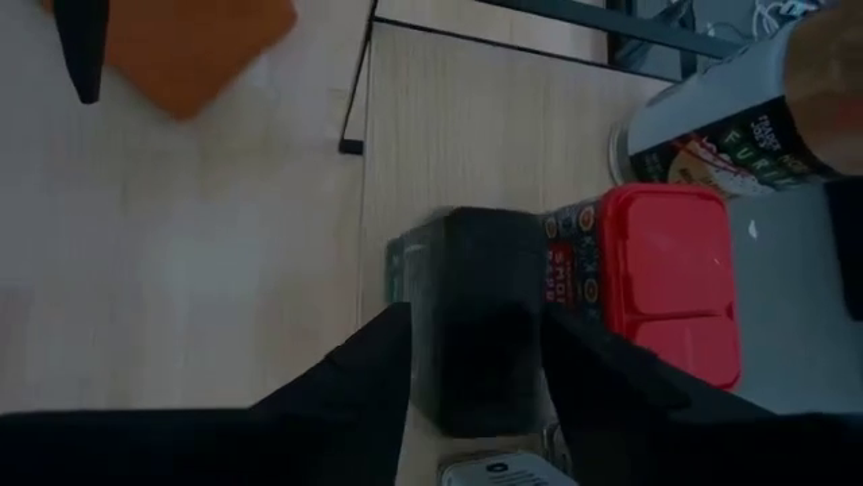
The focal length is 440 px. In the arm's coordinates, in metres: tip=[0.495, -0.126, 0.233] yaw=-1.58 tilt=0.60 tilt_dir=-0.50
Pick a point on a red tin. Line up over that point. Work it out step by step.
Red tin: at (669, 276)
Where the gripper would land: (475, 319)
Offset right in the picture: about 0.069 m
Offset up in the picture: about 0.014 m
Picture right, in the arm's axes = (cos(yaw), sin(yaw)) = (cos(-1.58), sin(-1.58)) = (-0.009, -1.000)
Picture up, in the arm's axes = (-sin(yaw), cos(yaw)) = (1.000, -0.009)
Move = offset right * picture right + offset up * picture up = 0.069 * (-0.009, -1.000) + 0.014 * (1.000, -0.009) = (0.013, -0.069) m
Target = tip + move = (0.495, -0.126) + (0.013, -0.069) = (0.508, -0.195) m
Distance to move = sqrt(0.013^2 + (-0.069)^2) = 0.070 m
Lined up to begin with (within 0.02 m)? 0.070 >= 0.02, so no
